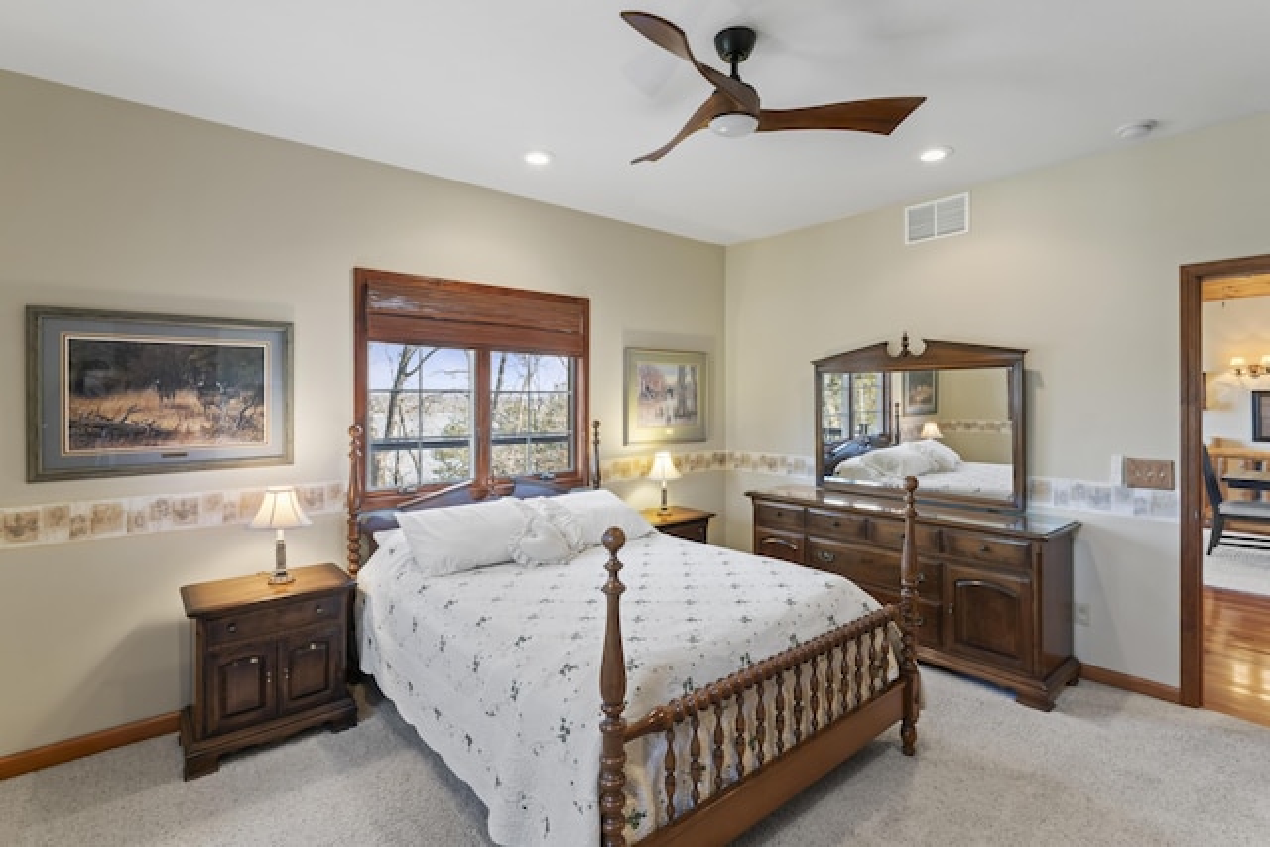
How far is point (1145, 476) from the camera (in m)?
3.35
